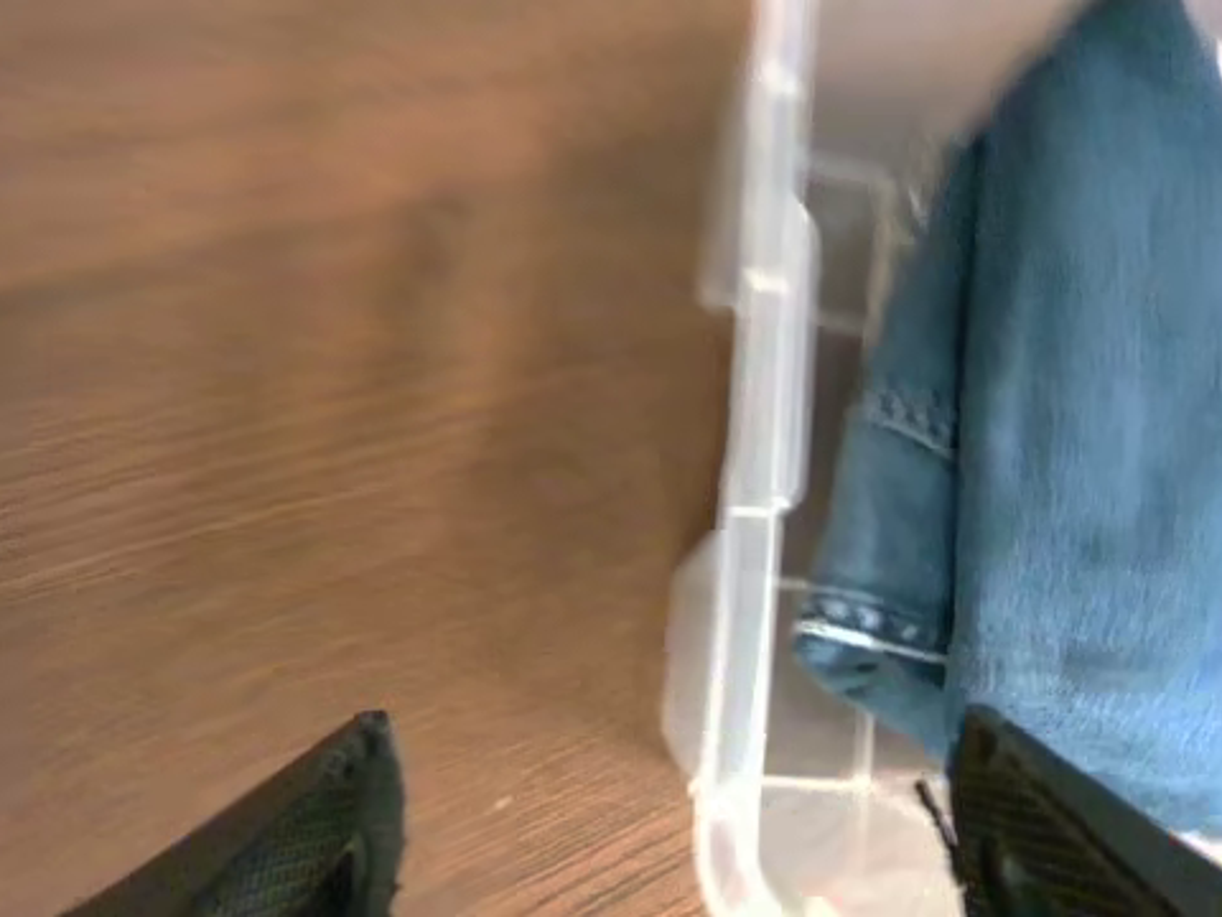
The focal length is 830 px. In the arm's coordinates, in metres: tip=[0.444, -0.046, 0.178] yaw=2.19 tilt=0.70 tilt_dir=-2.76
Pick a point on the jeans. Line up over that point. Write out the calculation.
Jeans: pixel (1083, 559)
Where the gripper would land: (568, 684)
Gap right in the picture: about 0.119 m
Gap up in the picture: about 0.034 m
Picture right, in the arm's axes = (cos(yaw), sin(yaw)) = (cos(2.19), sin(2.19)) = (-0.580, 0.814)
Picture up, in the arm's axes = (-sin(yaw), cos(yaw)) = (-0.814, -0.580)
Move = gap right * picture right + gap up * picture up = 0.119 * (-0.580, 0.814) + 0.034 * (-0.814, -0.580) = (-0.097, 0.077) m
Target = tip + move = (0.444, -0.046) + (-0.097, 0.077) = (0.347, 0.031) m
Distance to move = sqrt((-0.097)^2 + 0.077^2) = 0.124 m
Already lined up (within 0.02 m)? 0.124 >= 0.02, so no
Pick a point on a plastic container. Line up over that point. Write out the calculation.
Plastic container: pixel (874, 77)
Where the gripper would land: (568, 684)
Gap right in the picture: about 0.117 m
Gap up in the picture: about 0.245 m
Picture right, in the arm's axes = (cos(yaw), sin(yaw)) = (cos(2.19), sin(2.19)) = (-0.580, 0.814)
Picture up, in the arm's axes = (-sin(yaw), cos(yaw)) = (-0.814, -0.580)
Move = gap right * picture right + gap up * picture up = 0.117 * (-0.580, 0.814) + 0.245 * (-0.814, -0.580) = (-0.267, -0.047) m
Target = tip + move = (0.444, -0.046) + (-0.267, -0.047) = (0.177, -0.093) m
Distance to move = sqrt((-0.267)^2 + (-0.047)^2) = 0.271 m
Already lined up (within 0.02 m)? 0.271 >= 0.02, so no
